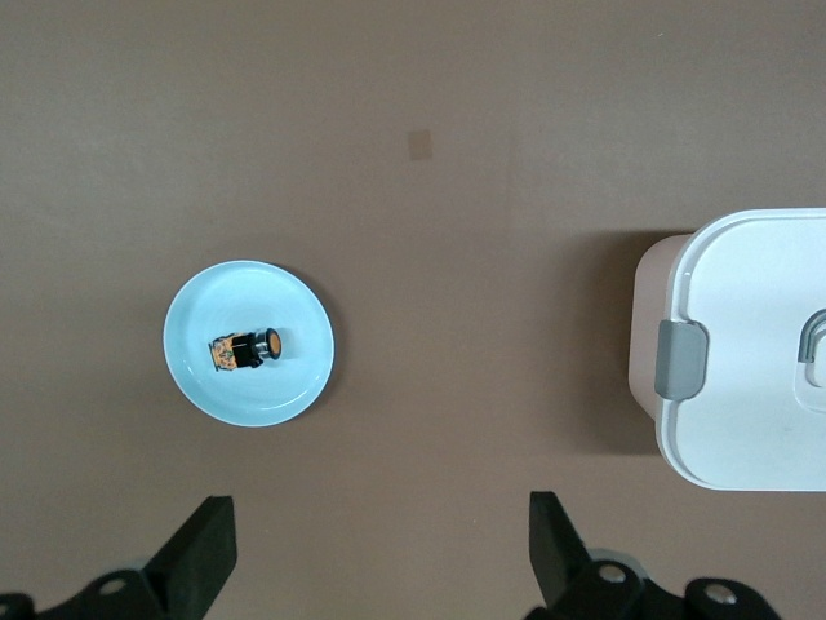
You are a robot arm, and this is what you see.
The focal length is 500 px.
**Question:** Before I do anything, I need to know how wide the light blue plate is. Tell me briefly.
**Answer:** I'd put it at 7.3 inches.

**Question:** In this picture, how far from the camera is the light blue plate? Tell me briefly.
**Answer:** The light blue plate sits about 21.6 inches away.

